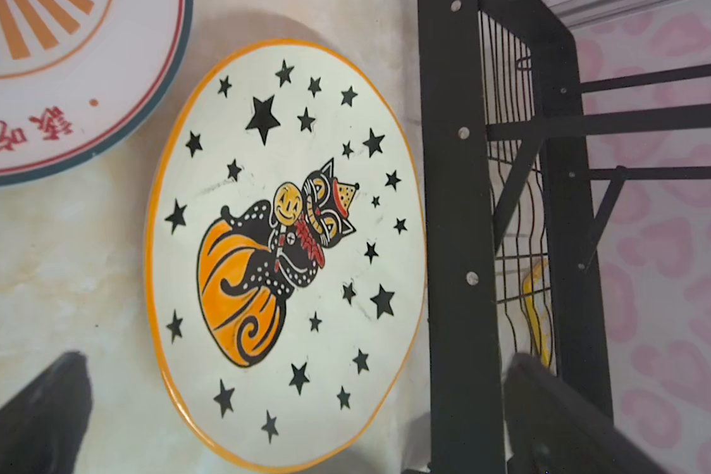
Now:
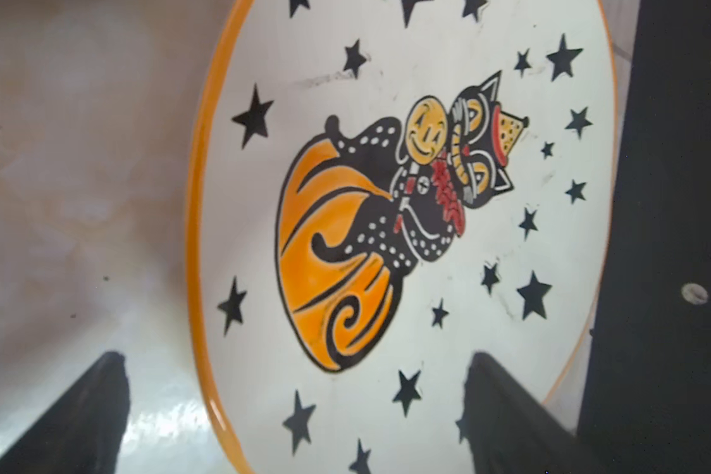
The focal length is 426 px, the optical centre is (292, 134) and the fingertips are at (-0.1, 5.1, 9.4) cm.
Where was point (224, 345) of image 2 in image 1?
[173, 348]
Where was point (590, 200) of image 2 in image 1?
[410, 230]
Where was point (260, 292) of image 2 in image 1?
[191, 319]
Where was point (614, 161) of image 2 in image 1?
[421, 201]
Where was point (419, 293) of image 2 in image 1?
[298, 309]
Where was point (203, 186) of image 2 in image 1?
[152, 259]
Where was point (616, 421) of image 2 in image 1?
[443, 373]
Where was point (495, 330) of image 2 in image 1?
[357, 328]
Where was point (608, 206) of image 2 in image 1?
[422, 232]
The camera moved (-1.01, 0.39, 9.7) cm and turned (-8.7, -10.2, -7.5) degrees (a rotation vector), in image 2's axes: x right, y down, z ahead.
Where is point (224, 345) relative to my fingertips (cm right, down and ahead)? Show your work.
Match in image 1: (173, 348)
Lens distortion: small, but non-square pixels can throw off triangulation
Estimated depth ≈ 10.6 cm
Right of the camera ≈ -1.7 cm
Down from the camera ≈ 4.9 cm
Offset = (right, down, depth) - fingertips = (-1.7, 4.9, 10.6) - (-0.1, 5.1, 9.4) = (-1.6, -0.2, 1.2) cm
Between the fingers? maybe
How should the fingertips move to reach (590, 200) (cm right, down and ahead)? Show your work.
Match in image 1: (410, 230)
Lens distortion: small
Corrected for the turn = (410, 230) rotated by (8.7, 10.2, 7.5) degrees = (482, 188)
Shift in x = 482 - 590 = -108 px
Pixels from centre = 482 - 292 = 190 px
Depth = (focal length · move right - pixels from centre · move ahead) / shift = (426 · (-1.01) - 190 · 9.7) / (-108) = (-430.26 - 1843) / (-108) = -2273.26 / (-108) = 21.0 cm
Right of the camera ≈ 14.8 cm
Down from the camera ≈ 3.1 cm
Offset = (right, down, depth) - fingertips = (14.8, 3.1, 21.0) - (-0.1, 5.1, 9.4) = (14.9, -2.0, 11.6) cm
Between the fingers? no
